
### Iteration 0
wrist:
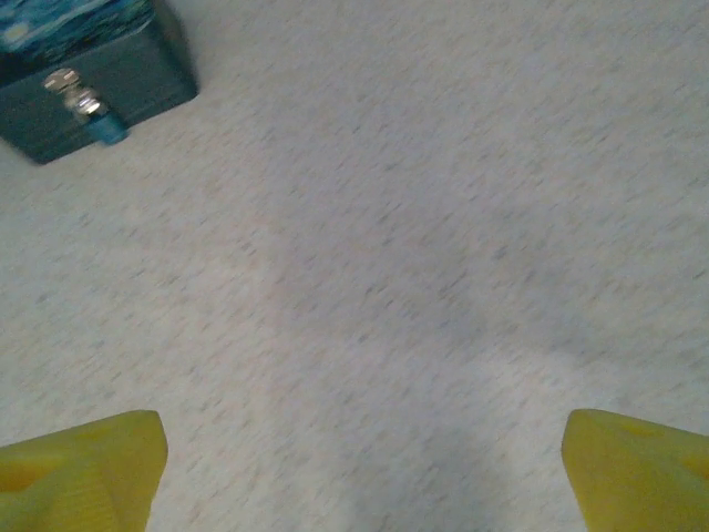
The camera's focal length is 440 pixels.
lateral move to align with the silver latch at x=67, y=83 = 22.7 cm to the left.
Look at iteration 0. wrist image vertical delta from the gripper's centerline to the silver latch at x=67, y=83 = 5.5 cm up.

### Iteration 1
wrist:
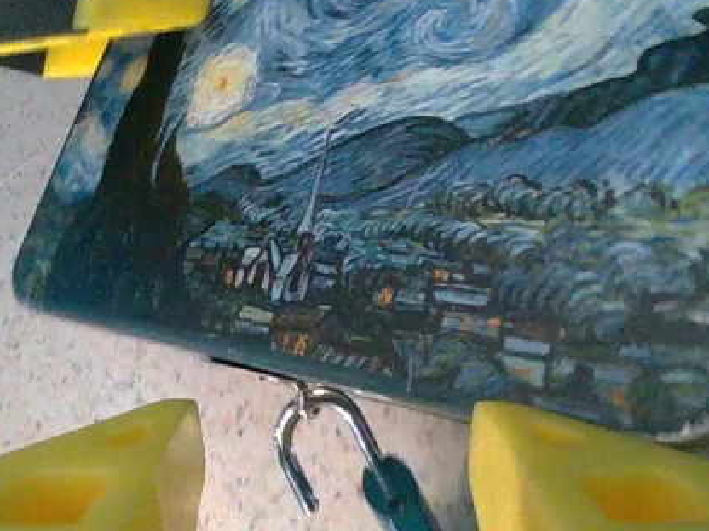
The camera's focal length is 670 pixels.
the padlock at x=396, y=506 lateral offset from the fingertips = 1.3 cm to the right.

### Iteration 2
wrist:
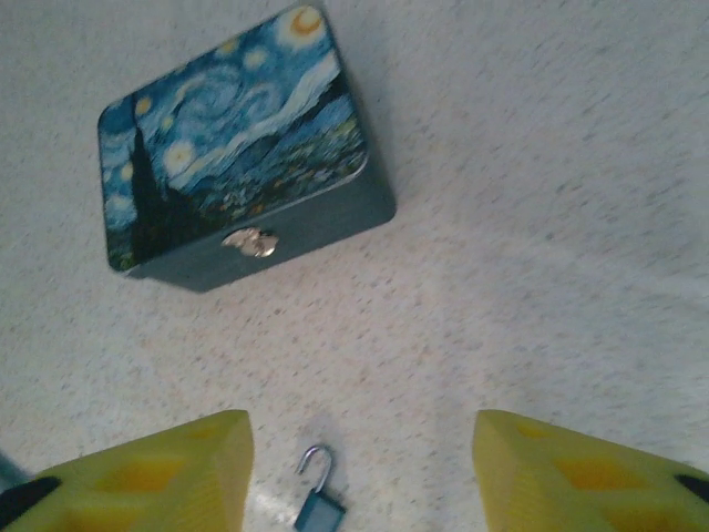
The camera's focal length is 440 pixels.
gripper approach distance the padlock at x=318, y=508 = 9.7 cm.
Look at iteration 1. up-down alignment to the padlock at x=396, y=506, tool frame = 5.0 cm down.
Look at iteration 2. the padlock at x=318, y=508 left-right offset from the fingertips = 2.4 cm to the left.
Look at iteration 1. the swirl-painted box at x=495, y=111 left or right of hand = Right.
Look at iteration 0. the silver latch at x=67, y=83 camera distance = 33.2 cm.
